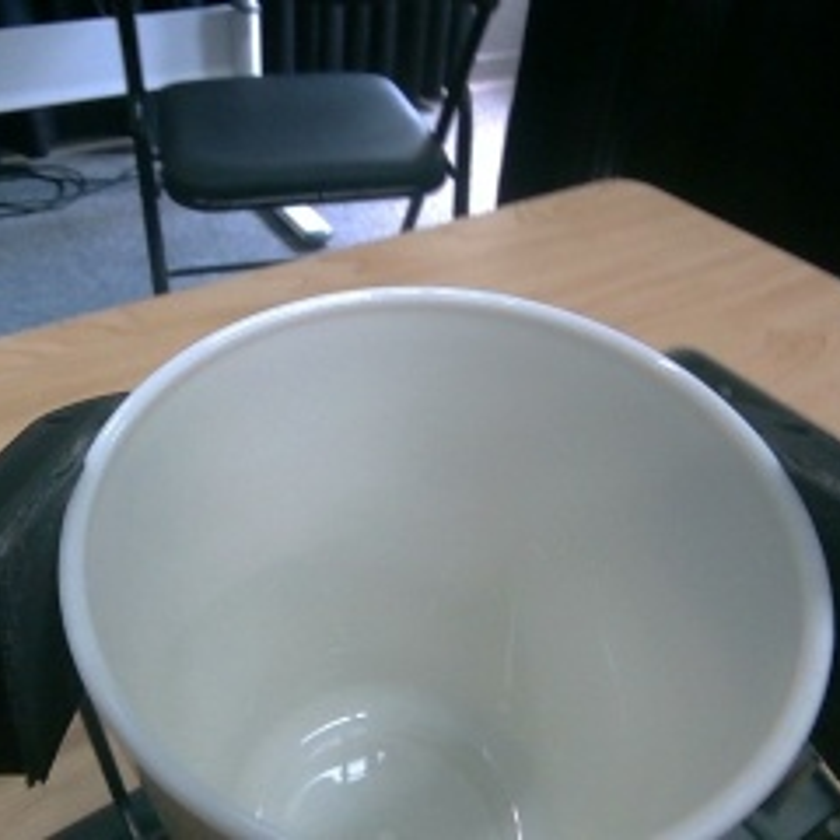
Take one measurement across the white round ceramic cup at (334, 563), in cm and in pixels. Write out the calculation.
Actual size ≈ 7.2 cm
Edge pixels: (61, 563), (820, 563)
Size in the image = 820 - 61 = 759 px
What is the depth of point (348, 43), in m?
1.922
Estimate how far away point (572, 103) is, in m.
1.311
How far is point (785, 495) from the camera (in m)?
0.076
